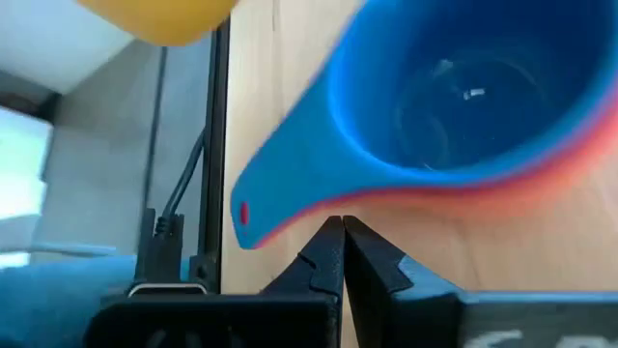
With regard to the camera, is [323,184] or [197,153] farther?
[197,153]

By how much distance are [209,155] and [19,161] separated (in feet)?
10.73

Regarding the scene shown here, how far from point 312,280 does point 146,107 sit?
7.547ft

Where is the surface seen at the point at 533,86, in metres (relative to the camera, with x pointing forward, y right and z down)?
(0.117, 0.081, -0.033)

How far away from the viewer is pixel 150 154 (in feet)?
6.05

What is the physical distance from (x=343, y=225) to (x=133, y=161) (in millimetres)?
2156

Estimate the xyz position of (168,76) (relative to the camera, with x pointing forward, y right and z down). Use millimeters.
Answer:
(1979, -934, -622)

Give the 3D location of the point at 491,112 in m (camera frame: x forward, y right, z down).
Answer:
(0.126, 0.070, -0.025)

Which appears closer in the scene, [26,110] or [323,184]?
[323,184]

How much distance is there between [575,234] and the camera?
0.11 m

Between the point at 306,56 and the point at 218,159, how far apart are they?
0.09m

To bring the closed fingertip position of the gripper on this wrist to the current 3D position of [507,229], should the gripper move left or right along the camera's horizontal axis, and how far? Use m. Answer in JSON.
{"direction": "right", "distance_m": 0.063}

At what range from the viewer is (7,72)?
8.279ft

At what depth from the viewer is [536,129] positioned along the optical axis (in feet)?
0.38

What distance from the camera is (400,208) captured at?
145 mm

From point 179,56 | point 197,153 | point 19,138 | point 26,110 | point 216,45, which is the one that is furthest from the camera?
point 26,110

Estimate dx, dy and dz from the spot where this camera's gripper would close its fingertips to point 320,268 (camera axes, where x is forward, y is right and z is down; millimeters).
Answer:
(-41, -10, 2)

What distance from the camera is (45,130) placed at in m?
2.76

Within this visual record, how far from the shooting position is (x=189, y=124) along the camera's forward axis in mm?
1702

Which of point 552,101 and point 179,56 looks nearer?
point 552,101

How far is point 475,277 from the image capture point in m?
0.12

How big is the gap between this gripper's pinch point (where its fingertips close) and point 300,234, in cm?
6.4

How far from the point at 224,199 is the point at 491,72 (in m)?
0.16

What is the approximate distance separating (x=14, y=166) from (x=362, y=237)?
3.40 metres

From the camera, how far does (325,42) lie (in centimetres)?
19.8

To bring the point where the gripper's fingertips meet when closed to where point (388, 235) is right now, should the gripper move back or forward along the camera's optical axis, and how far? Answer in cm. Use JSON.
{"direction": "forward", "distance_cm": 3.5}

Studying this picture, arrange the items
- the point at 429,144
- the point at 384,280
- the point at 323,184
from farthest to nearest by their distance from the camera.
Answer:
1. the point at 429,144
2. the point at 323,184
3. the point at 384,280
